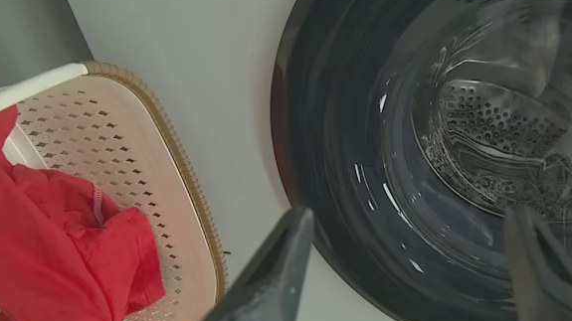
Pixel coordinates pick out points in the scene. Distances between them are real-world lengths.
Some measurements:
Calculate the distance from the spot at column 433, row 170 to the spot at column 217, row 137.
The distance from the spot at column 433, row 170 to the spot at column 217, row 137 is 22.9 centimetres.
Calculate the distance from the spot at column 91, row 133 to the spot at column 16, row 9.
The distance from the spot at column 91, row 133 to the spot at column 16, row 9 is 15.0 centimetres.
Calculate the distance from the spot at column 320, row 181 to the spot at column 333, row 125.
The distance from the spot at column 320, row 181 to the spot at column 333, row 125 is 5.9 centimetres.
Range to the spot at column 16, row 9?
Measured from the camera, the spot at column 16, row 9 is 53.6 centimetres away.
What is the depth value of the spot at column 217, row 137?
The spot at column 217, row 137 is at a depth of 54.2 centimetres.
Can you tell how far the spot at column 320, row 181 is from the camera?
In this image, the depth of the spot at column 320, row 181 is roughly 47.7 centimetres.
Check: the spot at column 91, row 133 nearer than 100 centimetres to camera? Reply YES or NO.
YES
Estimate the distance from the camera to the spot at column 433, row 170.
Along the camera's viewing axis, the spot at column 433, row 170 is 49.7 centimetres out.
